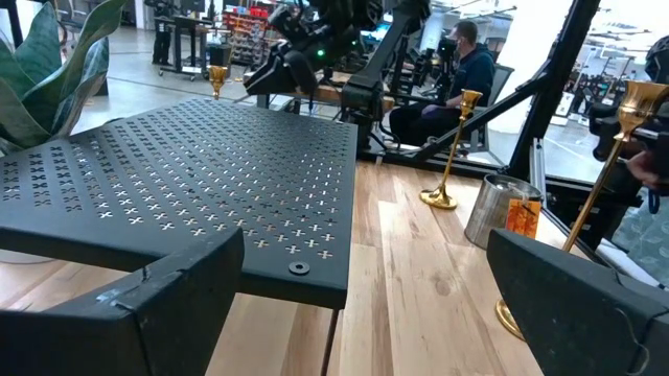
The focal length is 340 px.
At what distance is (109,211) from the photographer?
17.0 centimetres

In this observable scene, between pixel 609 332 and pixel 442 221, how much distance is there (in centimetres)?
48.2

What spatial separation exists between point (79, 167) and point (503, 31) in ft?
12.664

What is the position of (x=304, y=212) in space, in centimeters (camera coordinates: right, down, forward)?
(-1.9, 1.3, 20.3)

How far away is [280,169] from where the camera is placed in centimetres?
25.9

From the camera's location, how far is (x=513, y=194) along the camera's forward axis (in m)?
0.438

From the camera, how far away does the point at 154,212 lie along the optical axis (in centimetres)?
17.6

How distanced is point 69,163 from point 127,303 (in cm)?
20.3

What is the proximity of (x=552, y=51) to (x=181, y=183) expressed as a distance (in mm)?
741

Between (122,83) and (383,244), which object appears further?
(122,83)

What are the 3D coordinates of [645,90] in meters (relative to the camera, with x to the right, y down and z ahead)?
(0.279, -0.092, 0.303)

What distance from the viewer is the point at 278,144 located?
31.4 cm

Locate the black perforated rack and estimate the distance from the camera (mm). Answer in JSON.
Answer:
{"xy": [188, 179], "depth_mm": 220}

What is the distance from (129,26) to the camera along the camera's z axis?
13.656 feet

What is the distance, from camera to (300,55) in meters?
0.486

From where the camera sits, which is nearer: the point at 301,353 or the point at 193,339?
the point at 193,339

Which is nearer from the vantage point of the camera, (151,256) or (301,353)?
(151,256)

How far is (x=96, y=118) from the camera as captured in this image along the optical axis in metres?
2.563
